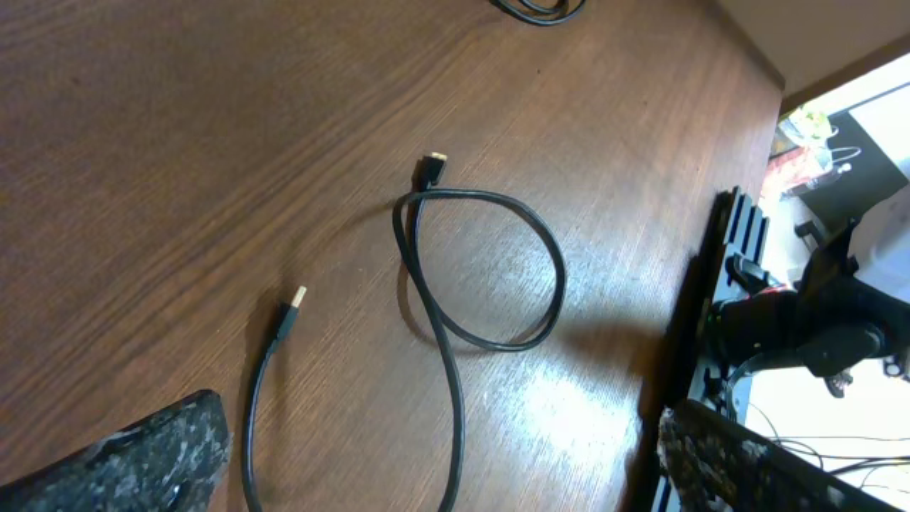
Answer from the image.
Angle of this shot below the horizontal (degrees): 57°
